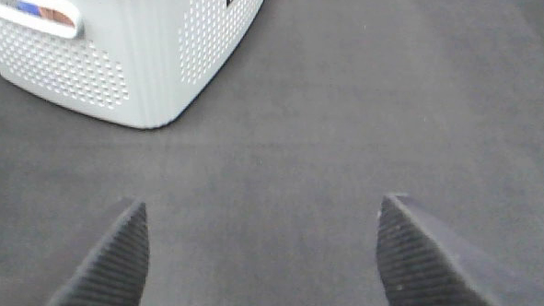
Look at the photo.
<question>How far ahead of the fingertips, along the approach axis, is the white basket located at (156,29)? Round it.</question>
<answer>About 12 in</answer>
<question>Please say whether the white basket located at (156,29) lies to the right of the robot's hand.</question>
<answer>Nope</answer>
